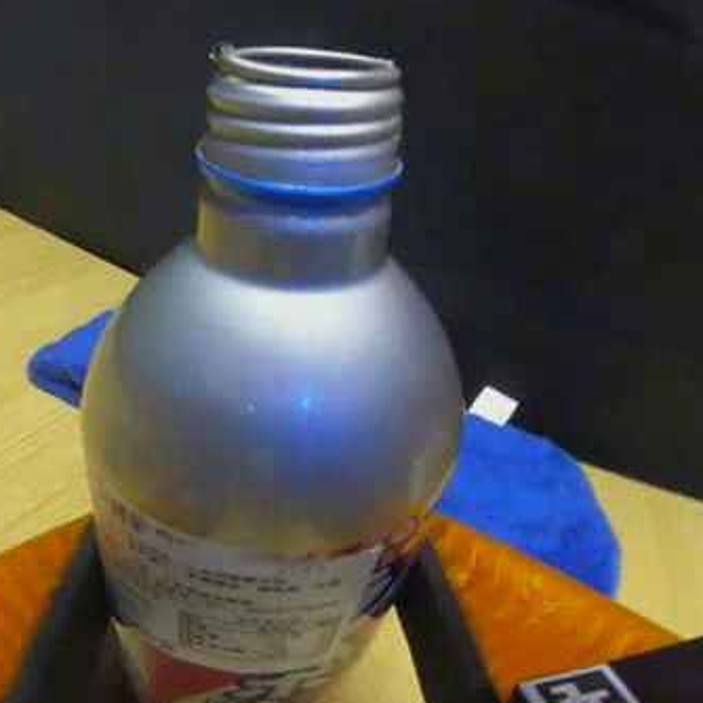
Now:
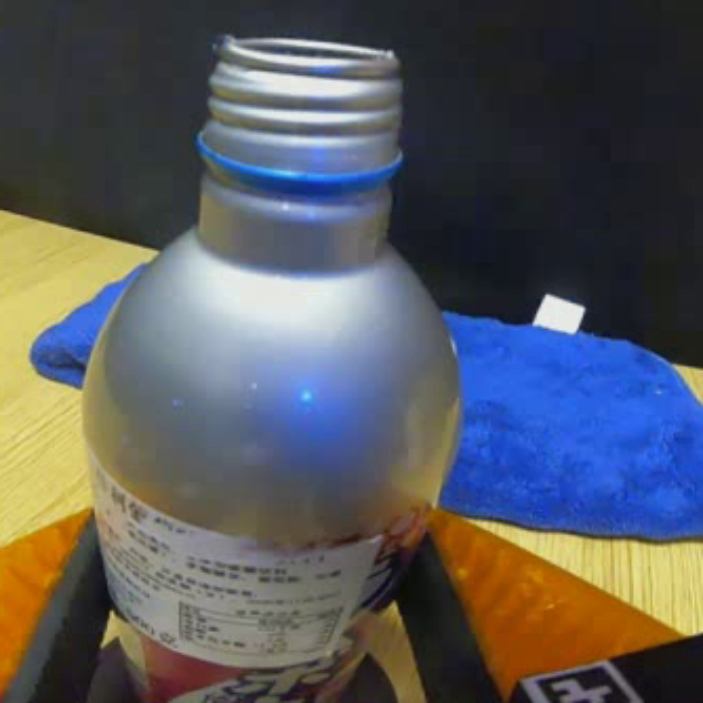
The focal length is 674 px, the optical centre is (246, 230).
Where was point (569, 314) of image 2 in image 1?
[502, 407]
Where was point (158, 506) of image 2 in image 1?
moved
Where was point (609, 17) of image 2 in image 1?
[599, 158]
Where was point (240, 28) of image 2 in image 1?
hidden
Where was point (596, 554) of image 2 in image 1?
hidden
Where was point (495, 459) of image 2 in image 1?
hidden
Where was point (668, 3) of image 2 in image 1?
[654, 155]
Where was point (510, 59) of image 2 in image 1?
[502, 178]
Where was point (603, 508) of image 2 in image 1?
hidden
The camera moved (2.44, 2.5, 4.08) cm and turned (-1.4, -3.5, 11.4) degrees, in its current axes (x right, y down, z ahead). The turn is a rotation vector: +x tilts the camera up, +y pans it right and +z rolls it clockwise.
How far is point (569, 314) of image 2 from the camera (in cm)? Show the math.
Match in image 1: (502, 407)
Lens distortion: too large to triangulate
Depth ≈ 36.0 cm
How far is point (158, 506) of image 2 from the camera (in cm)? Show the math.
Match in image 1: it moved, so can't triangulate
Depth ≈ 8.5 cm
